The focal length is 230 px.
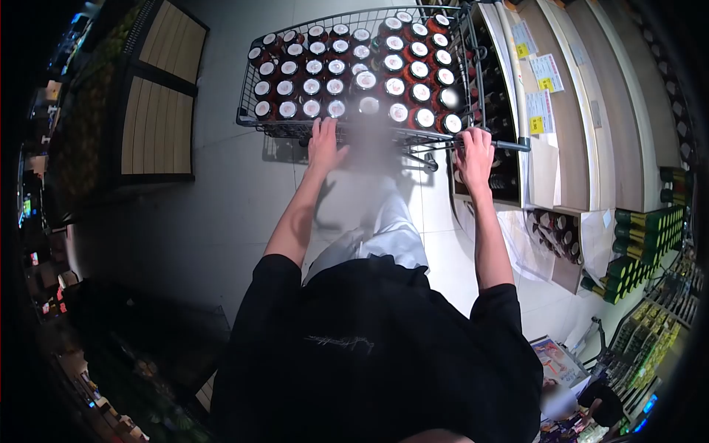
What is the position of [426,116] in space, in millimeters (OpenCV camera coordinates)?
(165, -256, 533)

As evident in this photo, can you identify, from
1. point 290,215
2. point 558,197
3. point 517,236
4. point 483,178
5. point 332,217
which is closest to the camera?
point 290,215

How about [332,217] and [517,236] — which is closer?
[517,236]

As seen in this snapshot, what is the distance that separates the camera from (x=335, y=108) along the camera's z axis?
0.63 m

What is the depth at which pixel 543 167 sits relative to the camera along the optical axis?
1.895ft

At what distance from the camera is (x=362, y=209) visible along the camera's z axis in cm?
132.7

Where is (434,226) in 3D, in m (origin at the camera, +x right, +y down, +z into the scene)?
(0.471, 0.074, 1.449)

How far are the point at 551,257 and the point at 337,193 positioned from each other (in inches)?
51.05

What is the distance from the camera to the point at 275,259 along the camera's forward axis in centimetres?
35.3

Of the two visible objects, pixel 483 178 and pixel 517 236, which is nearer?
pixel 483 178

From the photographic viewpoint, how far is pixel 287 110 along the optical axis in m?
0.59

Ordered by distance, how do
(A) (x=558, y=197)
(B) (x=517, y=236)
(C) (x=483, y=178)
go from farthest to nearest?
(B) (x=517, y=236) → (A) (x=558, y=197) → (C) (x=483, y=178)

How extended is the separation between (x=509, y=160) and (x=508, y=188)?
0.11 metres

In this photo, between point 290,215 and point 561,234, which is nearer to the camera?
point 290,215

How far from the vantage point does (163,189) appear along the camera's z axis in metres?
1.54

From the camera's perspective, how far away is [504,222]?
0.80 m

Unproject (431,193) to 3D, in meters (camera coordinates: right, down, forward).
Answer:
(0.445, -0.141, 1.430)

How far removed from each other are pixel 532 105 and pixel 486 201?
1.451ft

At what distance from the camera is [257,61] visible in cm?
57.5

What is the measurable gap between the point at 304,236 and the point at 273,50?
693 mm

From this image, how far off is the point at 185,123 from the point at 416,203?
6.371 ft

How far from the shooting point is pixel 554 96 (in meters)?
0.48

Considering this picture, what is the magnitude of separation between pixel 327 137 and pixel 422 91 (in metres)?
0.28
